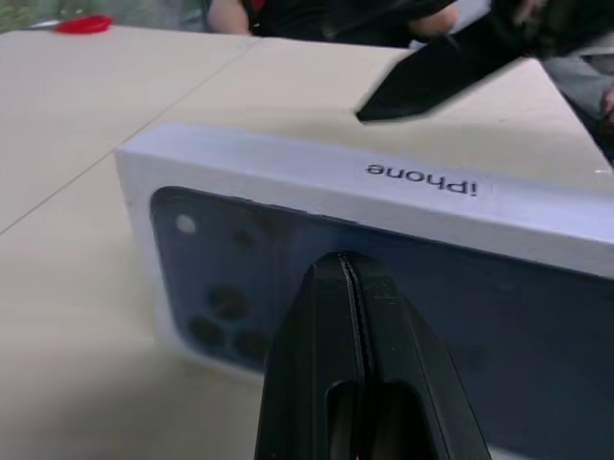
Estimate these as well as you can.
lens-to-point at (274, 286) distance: 11.3 cm.
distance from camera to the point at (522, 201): 9.4 cm.
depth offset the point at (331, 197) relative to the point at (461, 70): -6.0 cm.
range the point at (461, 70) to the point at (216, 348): 14.7 cm.
